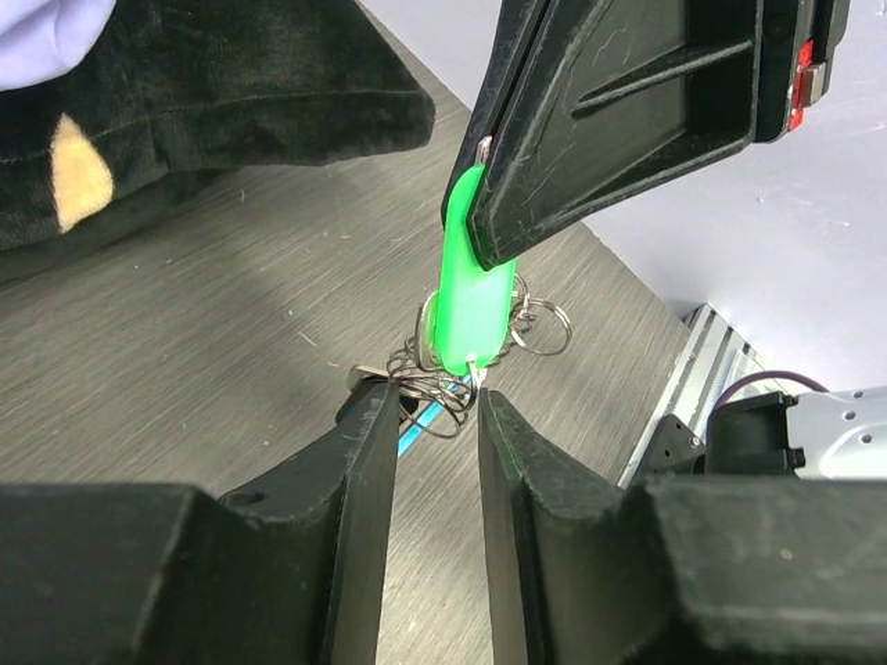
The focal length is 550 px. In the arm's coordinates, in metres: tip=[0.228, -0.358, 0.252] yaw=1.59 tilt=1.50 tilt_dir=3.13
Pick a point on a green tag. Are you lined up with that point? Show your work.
Green tag: pixel (473, 304)
Going straight down, the gripper lands at: (435, 396)
Gap right in the picture: about -0.008 m (measured in the arm's xy plane; from this camera angle, the point appears right of the landing spot)
Gap up in the picture: about 0.003 m
Picture right, in the arm's axes = (cos(yaw), sin(yaw)) = (cos(1.59), sin(1.59)) = (-0.019, 1.000)
Picture up, in the arm's axes = (-sin(yaw), cos(yaw)) = (-1.000, -0.019)
Move = gap right * picture right + gap up * picture up = -0.008 * (-0.019, 1.000) + 0.003 * (-1.000, -0.019) = (-0.003, -0.008) m
Goal = tip + move = (0.228, -0.358) + (-0.003, -0.008) = (0.225, -0.366) m
Length of the move = sqrt((-0.003)^2 + (-0.008)^2) = 0.009 m
Lined up (within 0.02 m)? 0.009 < 0.02, so yes
